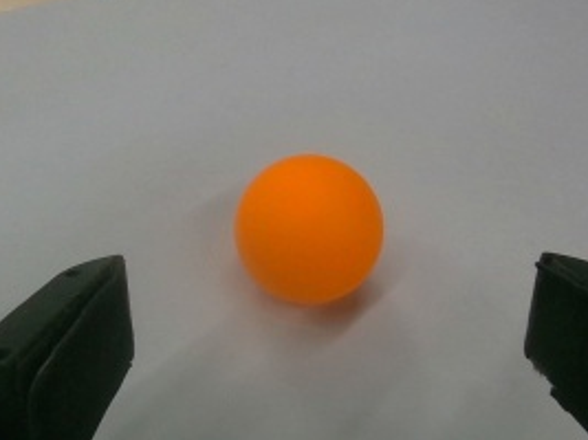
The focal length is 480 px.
the orange ball grip opening: 0.037 m
the orange ball camera distance: 0.115 m
